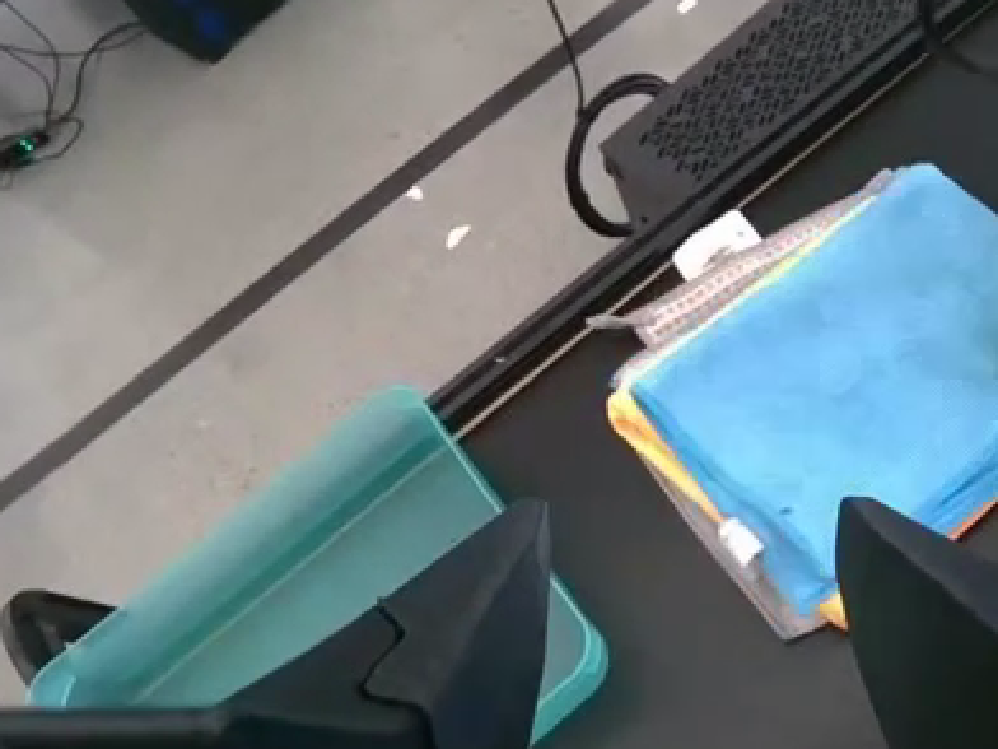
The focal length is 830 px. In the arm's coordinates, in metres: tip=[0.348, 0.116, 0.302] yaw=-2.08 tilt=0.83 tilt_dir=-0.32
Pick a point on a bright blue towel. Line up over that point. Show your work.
Bright blue towel: pixel (851, 391)
Going straight down, the gripper lands at: (787, 732)
Offset right in the picture ≈ 0.044 m
Offset up in the picture ≈ 0.148 m
Picture right, in the arm's axes = (cos(yaw), sin(yaw)) = (cos(-2.08), sin(-2.08)) = (-0.487, -0.873)
Picture up, in the arm's axes = (-sin(yaw), cos(yaw)) = (0.873, -0.487)
Move = offset right × picture right + offset up × picture up = 0.044 × (-0.487, -0.873) + 0.148 × (0.873, -0.487) = (0.108, -0.110) m
Goal = tip + move = (0.348, 0.116) + (0.108, -0.110) = (0.456, 0.006) m
Distance to move = √(0.108² + (-0.110)²) = 0.154 m
Lined up already (within 0.02 m)? 0.154 ≥ 0.02, so no
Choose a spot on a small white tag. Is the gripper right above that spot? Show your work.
Small white tag: pixel (726, 235)
Going straight down, the gripper lands at: (787, 732)
Offset right in the picture ≈ -0.012 m
Offset up in the picture ≈ 0.273 m
Picture right, in the arm's axes = (cos(yaw), sin(yaw)) = (cos(-2.08), sin(-2.08)) = (-0.487, -0.873)
Picture up, in the arm's axes = (-sin(yaw), cos(yaw)) = (0.873, -0.487)
Move = offset right × picture right + offset up × picture up = -0.012 × (-0.487, -0.873) + 0.273 × (0.873, -0.487) = (0.244, -0.122) m
Goal = tip + move = (0.348, 0.116) + (0.244, -0.122) = (0.592, -0.006) m
Distance to move = √(0.244² + (-0.122)²) = 0.273 m
Lined up (within 0.02 m)? 0.273 ≥ 0.02, so no
